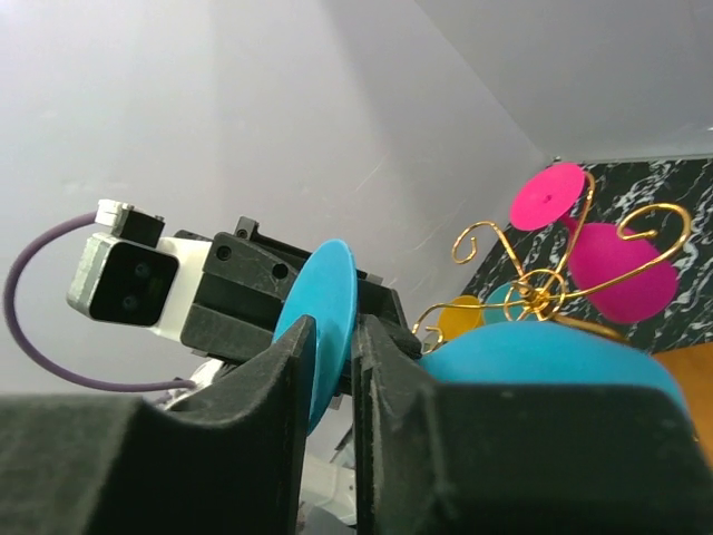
Operator: How distant is the point at column 194, row 517 from the point at column 64, row 148?
1: 16.8 inches 2: 32.1 inches
Robot: 2
Operator: Tell me the distance from the viewpoint to the point at column 120, row 62.
1: 27.1 inches 2: 56.2 inches 3: 13.1 inches 4: 116.7 inches
Robot: 1
Operator: Estimate the camera's range to the point at column 194, row 517.
1: 1.0 inches 2: 0.5 inches 3: 1.5 inches 4: 0.7 inches
Robot: 3
Operator: Which one is deeper in the image, the point at column 143, row 164 or the point at column 481, row 89?
1: the point at column 143, row 164 2: the point at column 481, row 89
Robot: 2
Operator: what is distance of the point at column 61, row 79 to the camera
1: 13.3 inches 2: 6.7 inches 3: 26.2 inches
Robot: 3
Operator: the depth at the point at column 64, row 148?
1: 11.6 inches 2: 7.6 inches 3: 26.9 inches 4: 17.6 inches
Robot: 3
Operator: is the point at column 378, row 333 further away than 2 inches from cam
1: Yes 2: No
Robot: 1
